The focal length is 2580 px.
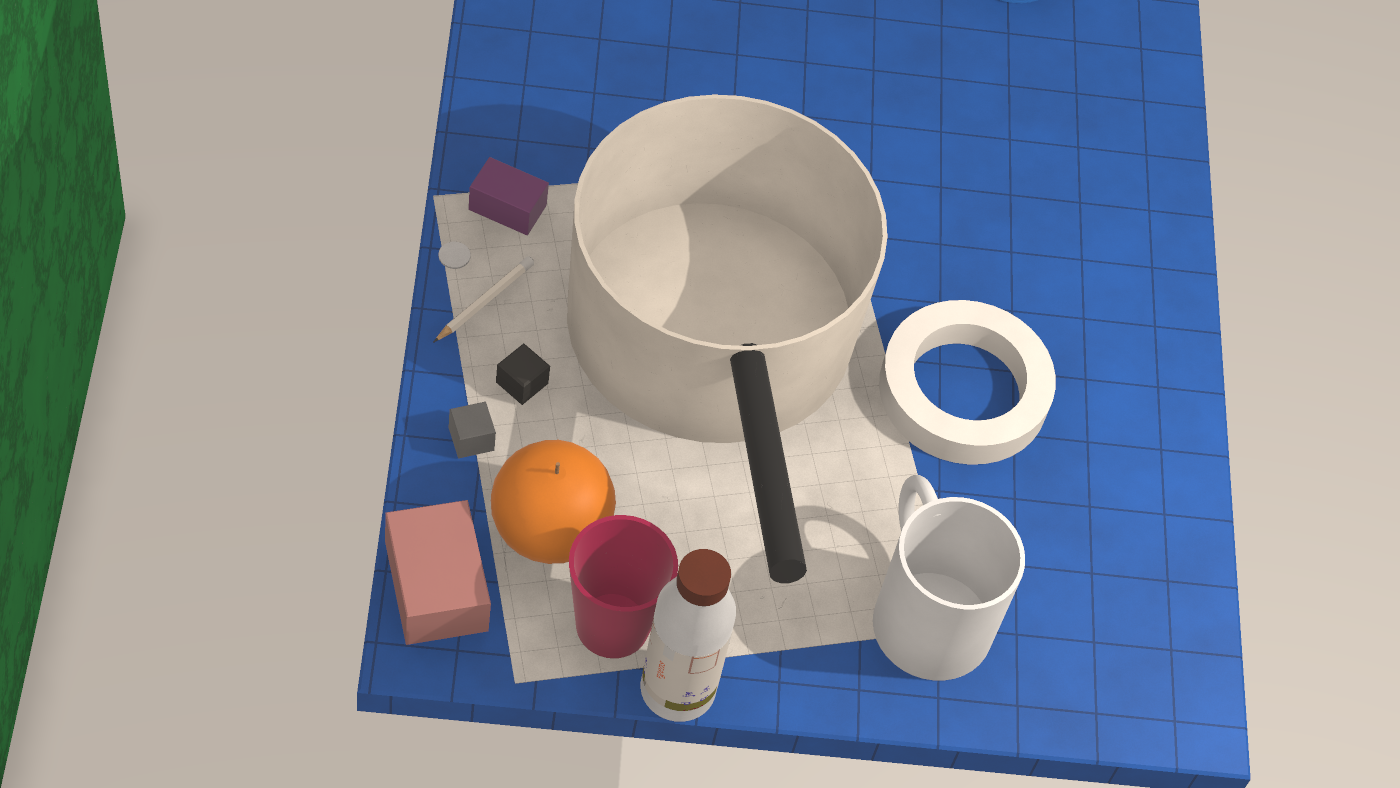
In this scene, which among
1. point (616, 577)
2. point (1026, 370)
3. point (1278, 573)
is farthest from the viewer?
point (1278, 573)

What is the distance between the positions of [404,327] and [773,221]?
0.887 metres

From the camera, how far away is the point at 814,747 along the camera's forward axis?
1587 millimetres

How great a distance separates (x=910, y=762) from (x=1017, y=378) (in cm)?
28.3

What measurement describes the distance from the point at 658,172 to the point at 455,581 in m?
0.337

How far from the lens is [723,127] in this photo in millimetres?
1708

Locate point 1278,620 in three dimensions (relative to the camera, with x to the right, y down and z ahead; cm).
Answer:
(56.5, 22.1, 251.7)

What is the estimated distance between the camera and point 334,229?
104.07 inches

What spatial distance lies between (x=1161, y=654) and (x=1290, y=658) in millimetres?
914

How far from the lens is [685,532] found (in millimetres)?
1639

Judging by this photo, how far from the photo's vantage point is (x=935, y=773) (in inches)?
94.03

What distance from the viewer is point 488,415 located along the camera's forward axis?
5.385ft

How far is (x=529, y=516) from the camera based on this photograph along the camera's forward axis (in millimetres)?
1564

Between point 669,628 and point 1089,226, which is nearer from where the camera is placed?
point 669,628

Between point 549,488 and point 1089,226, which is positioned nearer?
point 549,488

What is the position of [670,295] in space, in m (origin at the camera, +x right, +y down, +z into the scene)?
(-0.020, -0.066, 1.731)

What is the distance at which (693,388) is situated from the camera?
1.622 meters

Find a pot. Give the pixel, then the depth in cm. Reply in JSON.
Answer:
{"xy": [724, 269], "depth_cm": 174.7}
